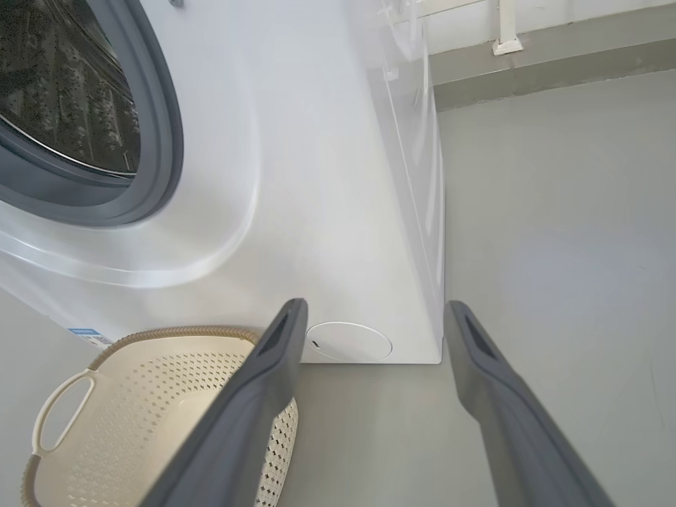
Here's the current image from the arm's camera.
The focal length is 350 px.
The camera is separated from the spot at pixel <258, 184> by 10 inches.
The direct distance between the spot at pixel <298, 479> and the spot at pixel <258, 184> works out to 14 inches.
The distance between the lens and the spot at pixel <184, 83> is 9 inches.
Depth-wise, of the spot at pixel <631, 104> and the spot at pixel <67, 66>, the nearer is the spot at pixel <67, 66>.
Seen from the camera, the spot at pixel <329, 77> lies at a depth of 8 inches.
